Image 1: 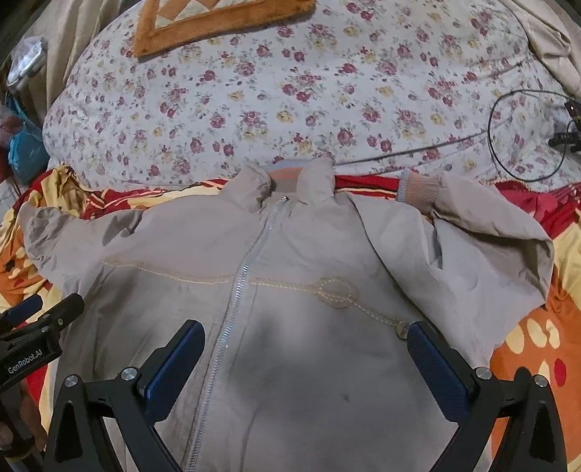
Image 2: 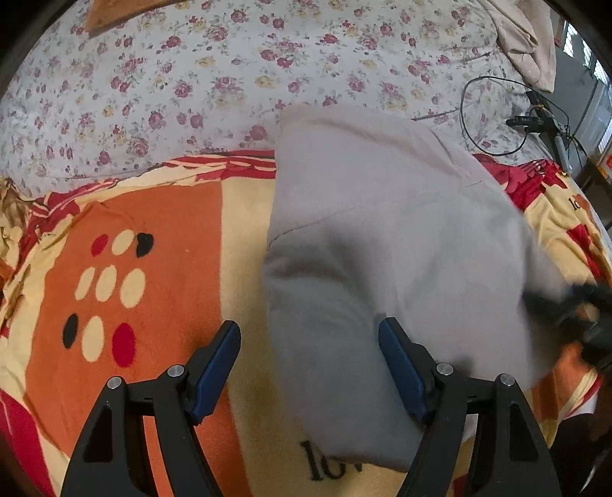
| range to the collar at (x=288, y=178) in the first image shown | 0.346 meters |
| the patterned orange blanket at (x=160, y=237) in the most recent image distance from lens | 0.191 meters |
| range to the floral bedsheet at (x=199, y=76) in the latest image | 0.228 meters |
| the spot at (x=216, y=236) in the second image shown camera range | 0.190 meters |
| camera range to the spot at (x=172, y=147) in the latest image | 0.264 meters |
